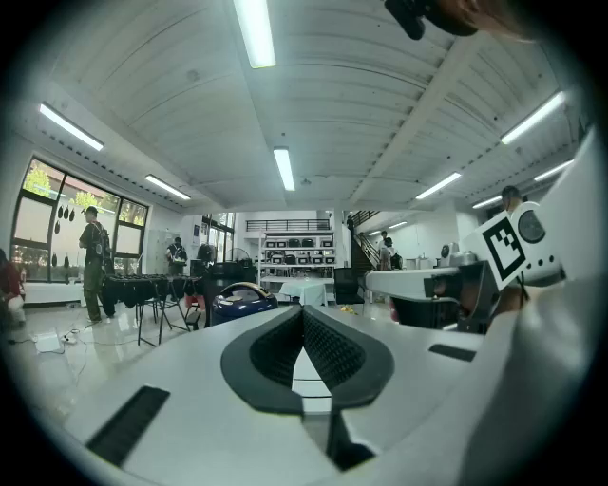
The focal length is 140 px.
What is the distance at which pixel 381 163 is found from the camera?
2219 mm

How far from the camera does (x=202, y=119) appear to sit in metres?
1.28

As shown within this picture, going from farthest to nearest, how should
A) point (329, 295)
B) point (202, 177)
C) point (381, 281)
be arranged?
point (329, 295) → point (202, 177) → point (381, 281)

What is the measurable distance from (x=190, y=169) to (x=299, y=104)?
2394 millimetres

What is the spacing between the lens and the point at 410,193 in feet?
10.90

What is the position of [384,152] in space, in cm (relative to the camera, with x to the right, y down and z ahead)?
(138.2, -144.5, 202.0)

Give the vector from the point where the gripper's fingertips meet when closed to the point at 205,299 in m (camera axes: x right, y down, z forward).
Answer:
(-0.955, 0.555, 1.074)

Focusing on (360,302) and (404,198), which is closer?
(360,302)

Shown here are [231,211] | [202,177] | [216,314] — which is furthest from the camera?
[231,211]

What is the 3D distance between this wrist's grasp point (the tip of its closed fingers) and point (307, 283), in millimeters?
2864

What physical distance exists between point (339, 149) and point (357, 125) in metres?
0.53

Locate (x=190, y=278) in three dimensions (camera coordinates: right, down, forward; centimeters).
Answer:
(-166.8, 61.3, 177.6)

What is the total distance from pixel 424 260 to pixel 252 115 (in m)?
5.89

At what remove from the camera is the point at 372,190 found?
3.37 metres

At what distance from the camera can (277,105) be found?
1.30 meters

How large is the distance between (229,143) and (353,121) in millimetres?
1812

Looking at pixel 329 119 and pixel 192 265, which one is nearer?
pixel 329 119

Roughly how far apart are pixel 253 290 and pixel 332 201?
3.94 metres

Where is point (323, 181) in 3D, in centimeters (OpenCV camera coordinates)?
(47.6, -127.0, 310.6)

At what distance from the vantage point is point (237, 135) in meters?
1.68

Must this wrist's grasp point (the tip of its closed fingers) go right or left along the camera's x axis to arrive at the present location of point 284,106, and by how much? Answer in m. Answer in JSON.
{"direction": "left", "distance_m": 0.217}

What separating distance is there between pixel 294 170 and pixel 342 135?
1.16m

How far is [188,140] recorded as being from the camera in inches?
61.88

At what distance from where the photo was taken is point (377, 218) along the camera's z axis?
5297mm

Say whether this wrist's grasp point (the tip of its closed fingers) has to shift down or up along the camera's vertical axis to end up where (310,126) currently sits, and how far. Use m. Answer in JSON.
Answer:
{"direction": "up", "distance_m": 1.547}

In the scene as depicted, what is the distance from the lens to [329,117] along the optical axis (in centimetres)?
147.4

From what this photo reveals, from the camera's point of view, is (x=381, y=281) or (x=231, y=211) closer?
(x=381, y=281)
